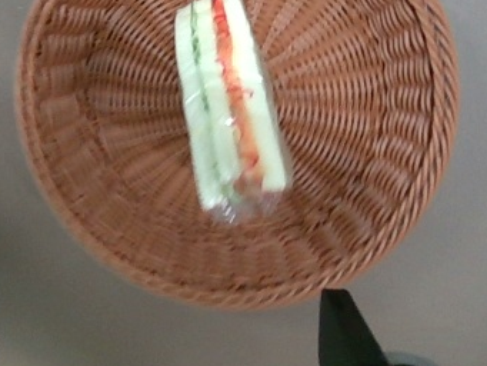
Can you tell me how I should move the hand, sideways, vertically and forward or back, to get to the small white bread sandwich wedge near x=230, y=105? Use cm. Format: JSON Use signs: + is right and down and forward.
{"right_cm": 2.9, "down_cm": -3.4, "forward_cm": 16.2}
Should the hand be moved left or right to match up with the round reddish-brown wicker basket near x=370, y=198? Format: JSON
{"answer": "right"}
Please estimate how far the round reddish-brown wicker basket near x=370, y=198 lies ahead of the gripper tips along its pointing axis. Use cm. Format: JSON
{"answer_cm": 22.4}
